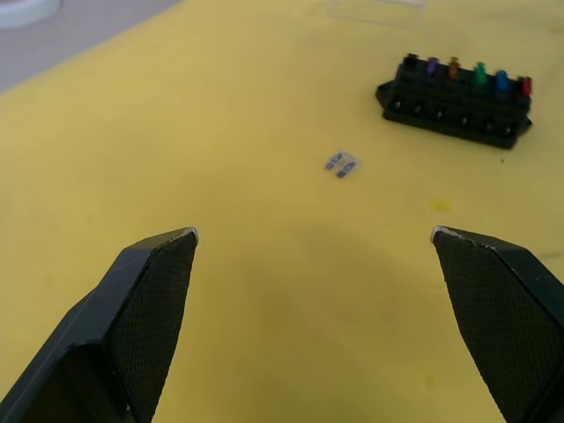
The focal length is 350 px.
The spot at pixel (78, 307) lies at roughly 0.06 m from the camera.
The spot at pixel (498, 325) is at a depth of 0.07 m.
From the spot at pixel (151, 253) to the spot at pixel (103, 324) it is 0.02 m.
The camera is separated from the spot at pixel (547, 329) by 0.06 m.
The distance between the lens and the spot at pixel (157, 293) is 0.07 m.
The depth of the spot at pixel (403, 85) is 0.24 m.
From the look of it, the spot at pixel (103, 324) is 0.06 m from the camera.
The camera is separated from the spot at pixel (151, 253) by 0.07 m.
